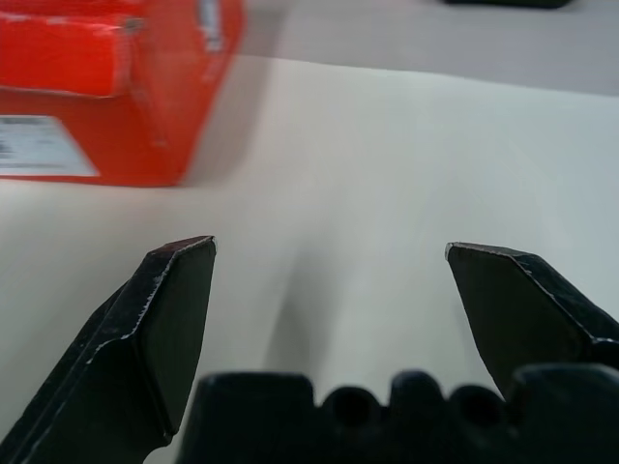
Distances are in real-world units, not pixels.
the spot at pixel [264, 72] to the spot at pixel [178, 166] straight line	99 mm
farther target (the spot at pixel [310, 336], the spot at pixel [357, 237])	the spot at pixel [357, 237]
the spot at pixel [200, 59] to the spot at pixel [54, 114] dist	76 mm
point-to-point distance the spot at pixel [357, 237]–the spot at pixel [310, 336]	47 mm
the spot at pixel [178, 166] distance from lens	175 mm
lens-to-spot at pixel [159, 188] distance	181 mm
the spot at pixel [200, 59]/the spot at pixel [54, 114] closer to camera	the spot at pixel [54, 114]
